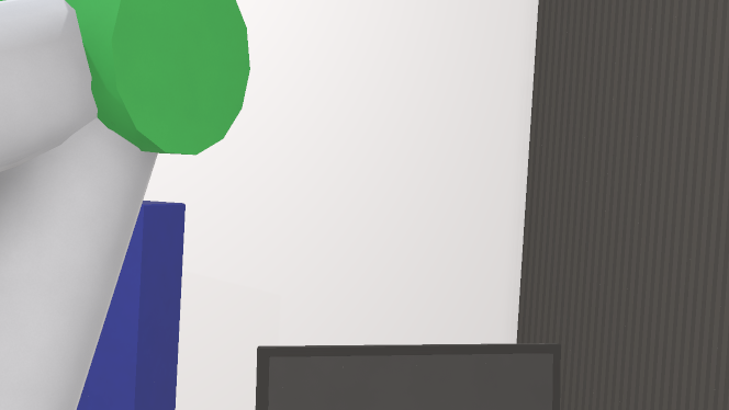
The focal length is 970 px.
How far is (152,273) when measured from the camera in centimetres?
265.6

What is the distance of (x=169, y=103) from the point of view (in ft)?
1.529

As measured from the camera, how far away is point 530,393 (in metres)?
0.939

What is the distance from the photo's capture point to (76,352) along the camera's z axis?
0.448 metres

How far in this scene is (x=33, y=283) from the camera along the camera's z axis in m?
0.435

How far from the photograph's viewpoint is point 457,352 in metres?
0.912

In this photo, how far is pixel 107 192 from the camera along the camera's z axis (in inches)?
18.03

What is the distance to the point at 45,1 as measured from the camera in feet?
1.475

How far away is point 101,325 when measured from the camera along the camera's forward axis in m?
0.470
